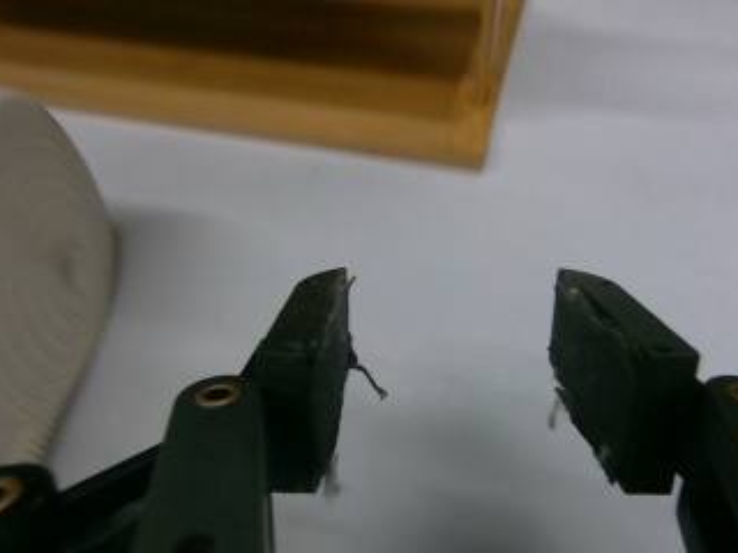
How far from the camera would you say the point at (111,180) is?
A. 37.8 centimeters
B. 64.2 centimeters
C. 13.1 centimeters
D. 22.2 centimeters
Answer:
D
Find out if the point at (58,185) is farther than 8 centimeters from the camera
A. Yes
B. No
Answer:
A
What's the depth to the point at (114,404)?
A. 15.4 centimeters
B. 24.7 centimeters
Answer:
A
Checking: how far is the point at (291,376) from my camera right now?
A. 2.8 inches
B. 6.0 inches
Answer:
A
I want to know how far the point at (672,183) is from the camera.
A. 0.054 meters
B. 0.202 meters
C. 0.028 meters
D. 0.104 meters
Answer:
B
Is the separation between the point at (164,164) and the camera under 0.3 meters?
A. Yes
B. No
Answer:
A
